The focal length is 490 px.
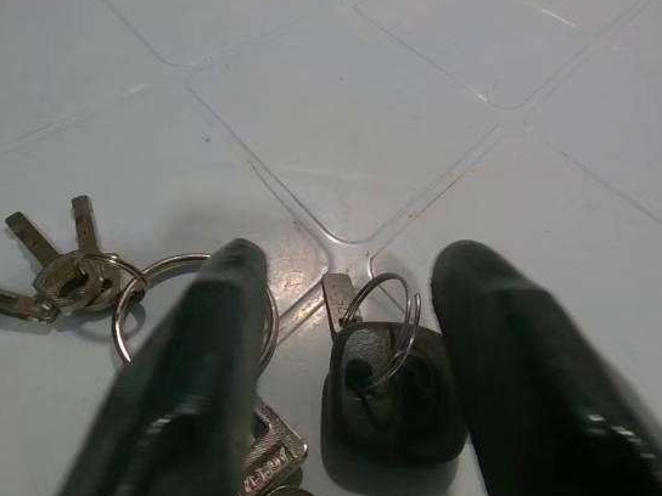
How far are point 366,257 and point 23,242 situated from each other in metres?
0.088

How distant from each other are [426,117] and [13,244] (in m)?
0.138

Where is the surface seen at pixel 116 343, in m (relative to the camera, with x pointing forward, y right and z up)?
(0.109, -0.048, -0.021)

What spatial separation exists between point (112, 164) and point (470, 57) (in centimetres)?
15.6

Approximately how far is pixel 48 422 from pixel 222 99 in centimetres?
11.4

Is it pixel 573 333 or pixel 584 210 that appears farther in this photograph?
pixel 584 210

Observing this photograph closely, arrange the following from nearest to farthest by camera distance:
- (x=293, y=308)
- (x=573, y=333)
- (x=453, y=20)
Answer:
(x=573, y=333)
(x=293, y=308)
(x=453, y=20)

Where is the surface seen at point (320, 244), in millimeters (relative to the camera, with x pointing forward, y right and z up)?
(139, -3, 1)

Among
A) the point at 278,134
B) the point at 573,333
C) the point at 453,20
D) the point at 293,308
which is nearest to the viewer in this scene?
the point at 573,333

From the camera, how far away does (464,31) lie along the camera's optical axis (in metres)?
0.233

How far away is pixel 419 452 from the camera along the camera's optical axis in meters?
0.099

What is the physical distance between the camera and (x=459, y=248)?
106 millimetres

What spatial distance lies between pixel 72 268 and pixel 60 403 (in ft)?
0.099

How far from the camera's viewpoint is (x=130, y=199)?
0.136 m

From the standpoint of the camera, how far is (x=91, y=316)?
115mm

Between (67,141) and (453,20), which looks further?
(453,20)

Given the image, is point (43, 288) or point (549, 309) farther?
point (43, 288)

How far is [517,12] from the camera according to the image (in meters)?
0.256

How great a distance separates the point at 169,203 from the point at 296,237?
0.037 m

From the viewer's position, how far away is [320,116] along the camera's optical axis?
17.1cm

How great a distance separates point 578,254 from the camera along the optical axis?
0.153 metres

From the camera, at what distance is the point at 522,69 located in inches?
8.52

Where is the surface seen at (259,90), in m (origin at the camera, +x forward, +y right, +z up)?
(0.176, -0.026, 0.057)
